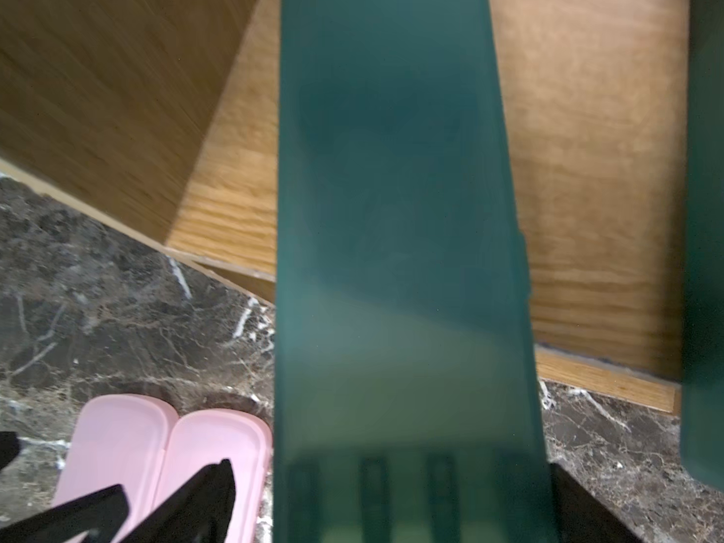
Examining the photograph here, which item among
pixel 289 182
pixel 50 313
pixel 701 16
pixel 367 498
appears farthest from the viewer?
pixel 50 313

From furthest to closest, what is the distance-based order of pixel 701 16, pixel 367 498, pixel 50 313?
pixel 50 313, pixel 701 16, pixel 367 498

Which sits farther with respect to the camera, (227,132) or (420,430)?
(227,132)

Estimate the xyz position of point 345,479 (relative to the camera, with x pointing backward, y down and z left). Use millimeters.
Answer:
(-78, 46, 4)

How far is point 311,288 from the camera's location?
3.62 inches

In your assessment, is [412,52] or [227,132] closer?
[412,52]

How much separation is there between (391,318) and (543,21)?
13.3 centimetres

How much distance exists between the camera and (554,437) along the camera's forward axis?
25.2 cm

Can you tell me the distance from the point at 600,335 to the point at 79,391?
39.0cm

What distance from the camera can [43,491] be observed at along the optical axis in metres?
0.284

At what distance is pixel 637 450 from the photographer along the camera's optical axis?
244 millimetres

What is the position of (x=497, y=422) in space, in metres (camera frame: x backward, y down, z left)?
(-0.078, 0.034, -0.033)

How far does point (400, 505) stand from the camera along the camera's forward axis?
0.075 m

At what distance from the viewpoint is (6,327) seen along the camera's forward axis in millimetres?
320

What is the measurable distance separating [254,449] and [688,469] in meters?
0.255

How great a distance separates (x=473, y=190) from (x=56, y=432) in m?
0.388

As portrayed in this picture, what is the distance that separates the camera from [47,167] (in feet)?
0.288

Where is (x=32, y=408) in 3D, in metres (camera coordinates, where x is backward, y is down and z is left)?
(-0.301, 0.113, 0.290)

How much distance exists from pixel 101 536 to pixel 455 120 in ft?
0.611

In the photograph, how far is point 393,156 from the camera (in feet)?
0.334

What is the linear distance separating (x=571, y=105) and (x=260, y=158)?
12.0 centimetres

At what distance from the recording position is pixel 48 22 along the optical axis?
82 millimetres

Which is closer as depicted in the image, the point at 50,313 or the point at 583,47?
the point at 583,47
